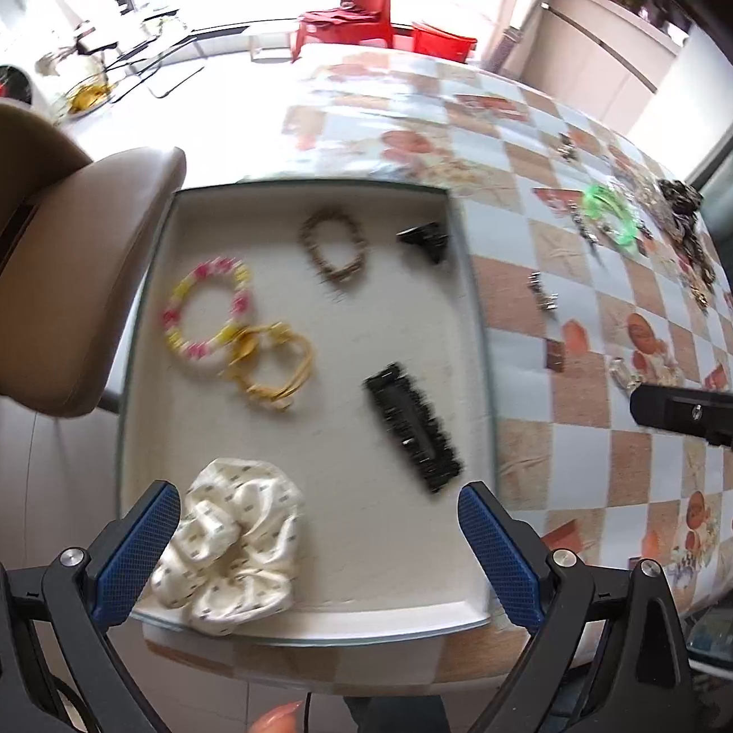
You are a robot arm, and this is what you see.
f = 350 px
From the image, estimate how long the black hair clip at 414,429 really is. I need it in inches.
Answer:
End to end, the black hair clip at 414,429 spans about 3.2 in.
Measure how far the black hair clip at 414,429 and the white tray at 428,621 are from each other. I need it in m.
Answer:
The real-world distance between the black hair clip at 414,429 and the white tray at 428,621 is approximately 0.117 m.
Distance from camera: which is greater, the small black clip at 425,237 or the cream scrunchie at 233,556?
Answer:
When the small black clip at 425,237 and the cream scrunchie at 233,556 are compared by camera distance, the farther is the small black clip.
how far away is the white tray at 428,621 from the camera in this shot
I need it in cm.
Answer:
The distance between the lens and the white tray at 428,621 is 16.2 cm.
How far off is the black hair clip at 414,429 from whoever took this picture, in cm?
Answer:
The distance from the camera to the black hair clip at 414,429 is 19.9 cm.
